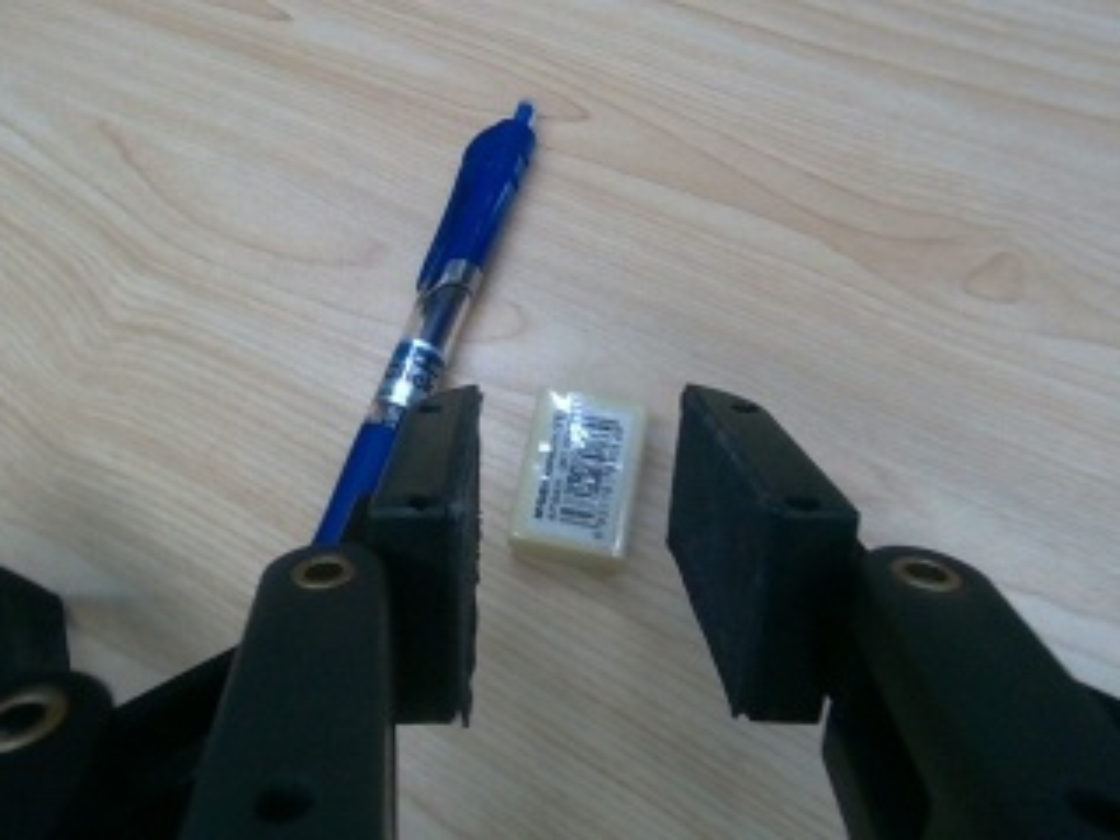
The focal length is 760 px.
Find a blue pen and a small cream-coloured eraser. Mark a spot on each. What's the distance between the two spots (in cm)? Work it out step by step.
Blue pen: at (495, 159), depth ≈ 18.3 cm
Small cream-coloured eraser: at (582, 446), depth ≈ 14.7 cm
Difference in the image plane ≈ 7.0 cm
Depth difference = 18.3 − 14.7 = 3.6 cm
Total distance = √(difference in the image plane² + depth difference²) = √(7.0² + 3.6²) = 7.9 cm
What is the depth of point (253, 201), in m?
0.20
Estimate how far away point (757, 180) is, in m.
0.18
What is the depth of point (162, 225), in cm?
19.6
